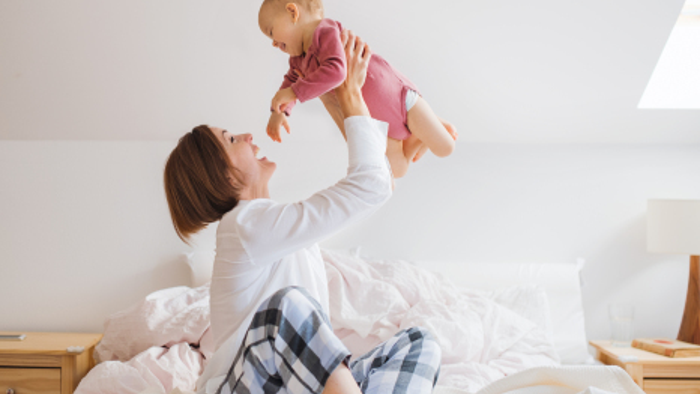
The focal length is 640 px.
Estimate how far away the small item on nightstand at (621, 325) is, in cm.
261.3
